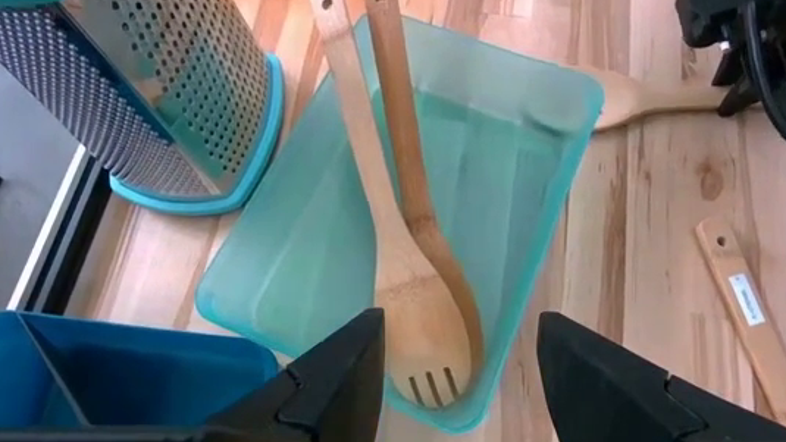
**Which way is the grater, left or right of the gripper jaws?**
Left

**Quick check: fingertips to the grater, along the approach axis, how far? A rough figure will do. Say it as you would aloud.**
Seventeen centimetres

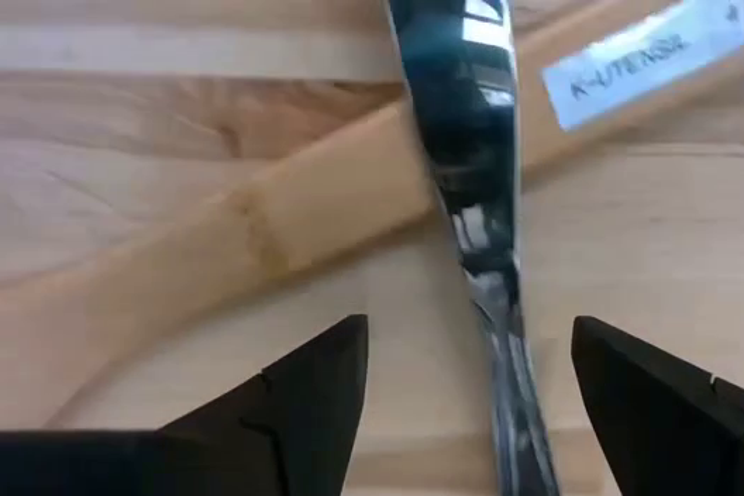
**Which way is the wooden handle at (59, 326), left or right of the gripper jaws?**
Left

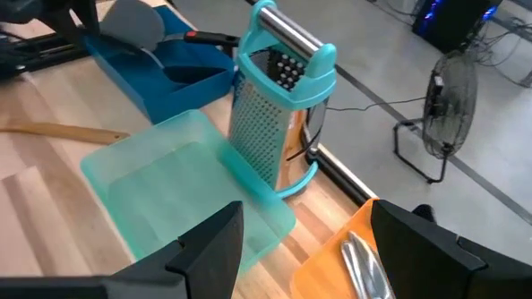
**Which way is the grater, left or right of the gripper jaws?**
Left

